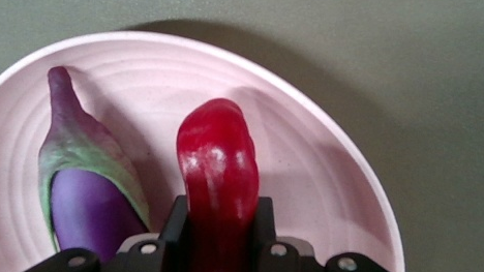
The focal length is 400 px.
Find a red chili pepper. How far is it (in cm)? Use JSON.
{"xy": [217, 172], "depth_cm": 13.2}
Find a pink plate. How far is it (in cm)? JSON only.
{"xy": [327, 153], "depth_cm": 15.4}
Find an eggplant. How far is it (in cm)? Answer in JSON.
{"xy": [80, 178], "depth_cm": 14.7}
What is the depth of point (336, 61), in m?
0.155
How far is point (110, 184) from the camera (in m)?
0.151
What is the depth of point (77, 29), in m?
0.174
